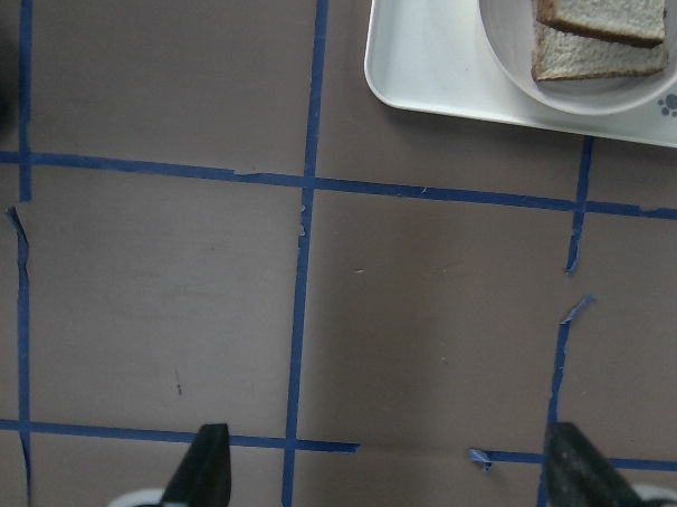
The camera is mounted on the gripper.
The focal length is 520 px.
What's the depth to the point at [650, 78]?
[1] 43 centimeters [2] 193 centimeters [3] 408 centimeters [4] 91 centimeters
Answer: 1
how far is it the point at [307, 2] to the point at [527, 277]
[1] 72 centimeters [2] 47 centimeters [3] 19 centimeters [4] 30 centimeters
Answer: 4
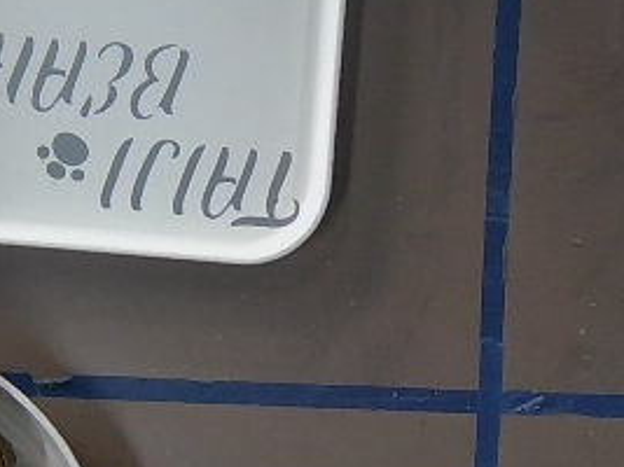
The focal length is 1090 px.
What's the depth to the point at [255, 71]?
[1] 45 centimeters [2] 22 centimeters
Answer: 1
how far is it the point at [157, 372] to the point at [255, 71]
[1] 13 centimeters [2] 4 centimeters [3] 8 centimeters
Answer: 1
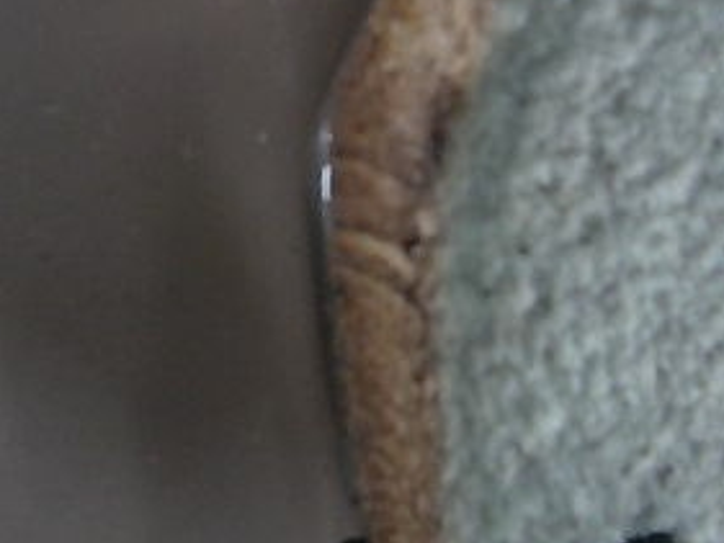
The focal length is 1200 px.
What's the depth to the point at [565, 302]?
[1] 13 centimeters [2] 7 centimeters
Answer: 1
how far is it the point at [228, 65] to the point at [704, 443]
[1] 3 centimeters [2] 2 centimeters [3] 15 centimeters [4] 7 centimeters
Answer: 4
